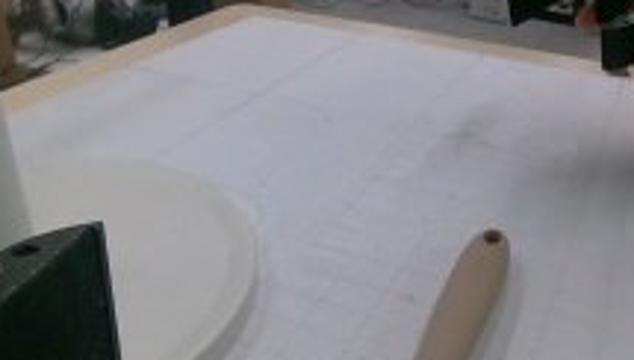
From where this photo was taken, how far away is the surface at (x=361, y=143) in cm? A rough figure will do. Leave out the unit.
43

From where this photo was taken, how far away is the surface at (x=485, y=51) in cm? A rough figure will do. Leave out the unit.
63

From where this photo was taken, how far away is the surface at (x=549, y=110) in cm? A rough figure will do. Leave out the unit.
49

